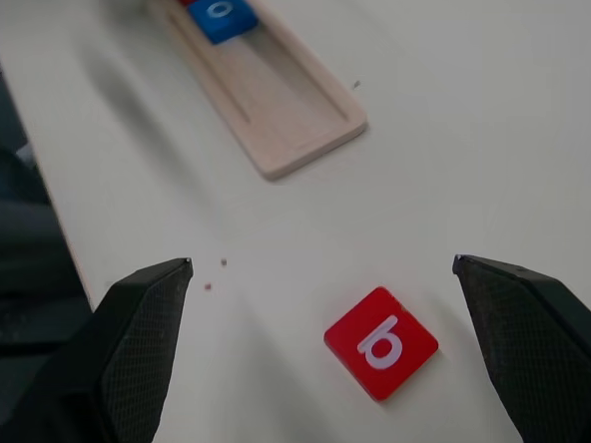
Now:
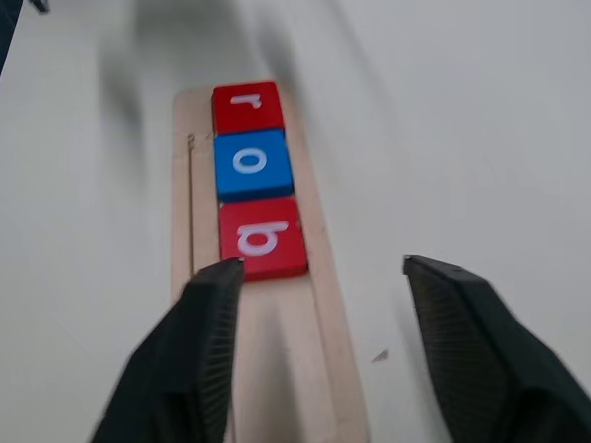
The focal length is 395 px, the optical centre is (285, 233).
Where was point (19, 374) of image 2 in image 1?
[172, 221]
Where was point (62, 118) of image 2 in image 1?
[87, 72]
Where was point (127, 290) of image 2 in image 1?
[212, 151]
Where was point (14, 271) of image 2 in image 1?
[125, 173]
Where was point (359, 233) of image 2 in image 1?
[342, 62]
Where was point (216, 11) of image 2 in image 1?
out of view
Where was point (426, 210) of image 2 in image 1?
[376, 36]
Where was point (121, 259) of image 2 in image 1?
[195, 137]
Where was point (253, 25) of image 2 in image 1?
out of view
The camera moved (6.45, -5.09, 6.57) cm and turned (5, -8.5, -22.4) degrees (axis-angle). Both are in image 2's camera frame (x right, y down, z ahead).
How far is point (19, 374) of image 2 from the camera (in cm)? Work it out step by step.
Same point in image 1: (172, 221)
Lens distortion: small
Corrected for the turn = (172, 221) rotated by (-5, 8.5, 22.4) degrees = (238, 225)
Disparity in x = 238 - 19 = 219 px
Pixels from centre = 238 - 285 = -47 px
Depth = (focal length * move right - pixels from centre * move ahead) / disparity = (395 * 6.45 - (-47) * 6.57) / 219 = (2547.75 - (-308.79)) / 219 = 2856.54 / 219 = 13.0 cm
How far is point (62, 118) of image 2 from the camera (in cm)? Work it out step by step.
Same point in image 1: (87, 72)
Lens distortion: small
Corrected for the turn = (87, 72) rotated by (-5, 8.5, 22.4) degrees = (222, 70)
Disparity in x = 222 - 62 = 160 px
Pixels from centre = 222 - 285 = -63 px
Depth = (focal length * move right - pixels from centre * move ahead) / disparity = (395 * 6.45 - (-63) * 6.57) / 160 = (2547.75 - (-413.91)) / 160 = 2961.66 / 160 = 18.5 cm
